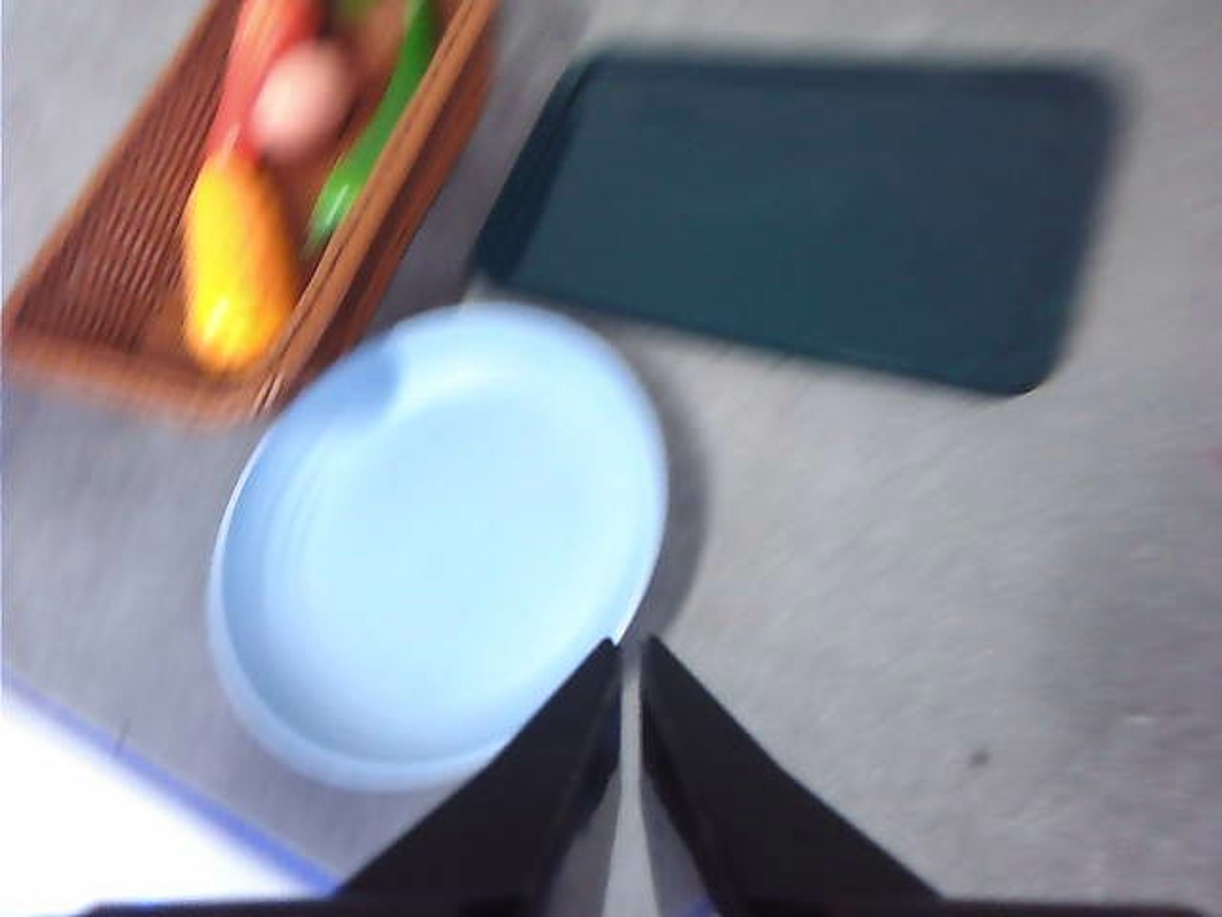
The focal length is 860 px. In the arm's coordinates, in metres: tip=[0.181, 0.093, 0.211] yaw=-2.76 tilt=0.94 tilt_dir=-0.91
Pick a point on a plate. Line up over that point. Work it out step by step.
Plate: pixel (440, 535)
Spot straight below the gripper: (830, 823)
Gap right in the image ~ -0.150 m
Gap up in the image ~ 0.116 m
Image right, in the arm's axes = (cos(yaw), sin(yaw)) = (cos(-2.76), sin(-2.76)) = (-0.928, -0.372)
Image up, in the arm's axes = (-sin(yaw), cos(yaw)) = (0.372, -0.928)
Move = gap right * image right + gap up * image up = -0.150 * (-0.928, -0.372) + 0.116 * (0.372, -0.928) = (0.182, -0.052) m
New position = tip + move = (0.181, 0.093) + (0.182, -0.052) = (0.363, 0.041) m
Length of the move = sqrt(0.182**2 + (-0.052)**2) = 0.189 m
Lined up before moving (within 0.02 m)? 0.189 >= 0.02, so no
